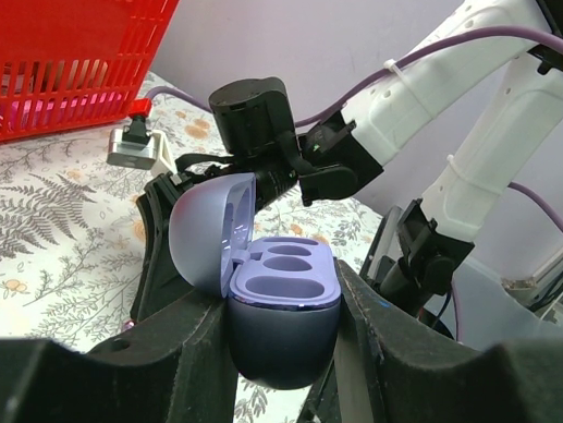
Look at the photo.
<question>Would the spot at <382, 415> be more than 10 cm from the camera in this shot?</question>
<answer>nope</answer>
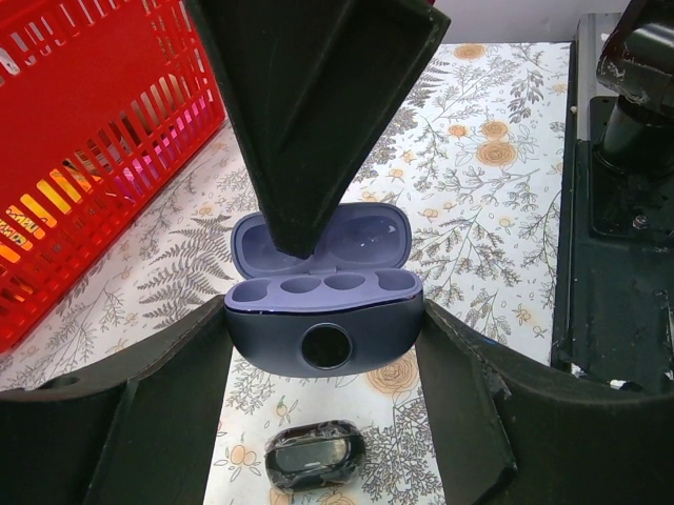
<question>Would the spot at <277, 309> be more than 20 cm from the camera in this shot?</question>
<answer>nope</answer>
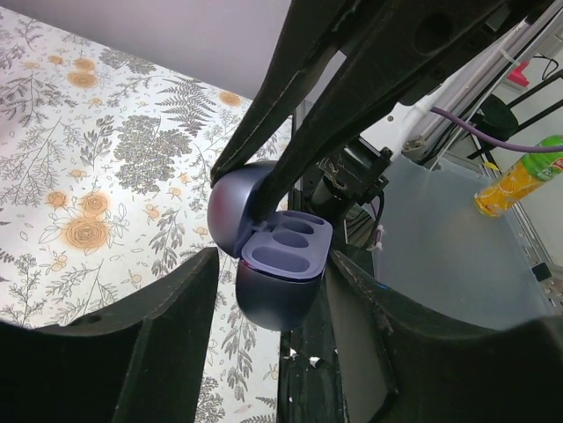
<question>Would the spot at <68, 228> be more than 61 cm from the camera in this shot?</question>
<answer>nope</answer>
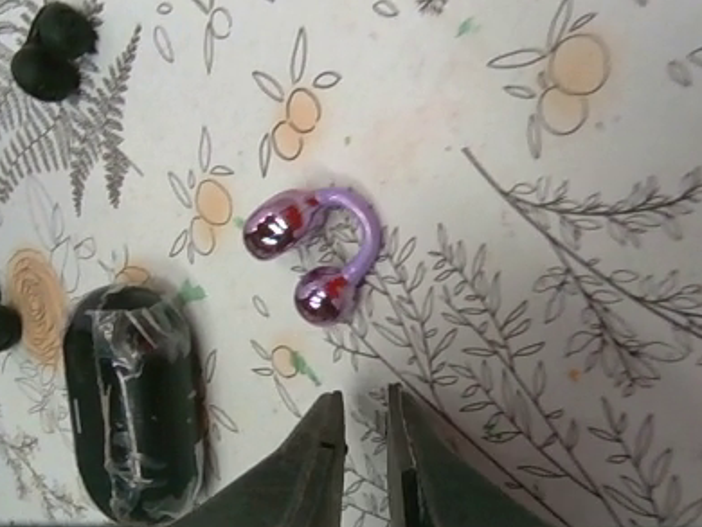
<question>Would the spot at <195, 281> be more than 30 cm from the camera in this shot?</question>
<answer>nope</answer>
